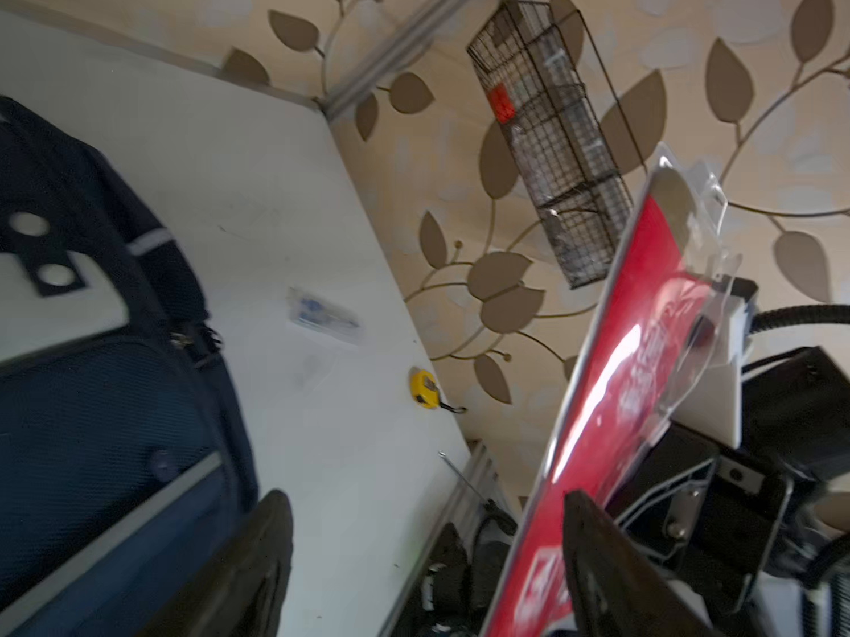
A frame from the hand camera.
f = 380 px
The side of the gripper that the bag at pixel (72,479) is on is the left.
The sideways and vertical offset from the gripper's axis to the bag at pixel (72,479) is 192 millimetres to the left and 88 millimetres down.
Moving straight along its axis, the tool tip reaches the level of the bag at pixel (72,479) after 83 millimetres.
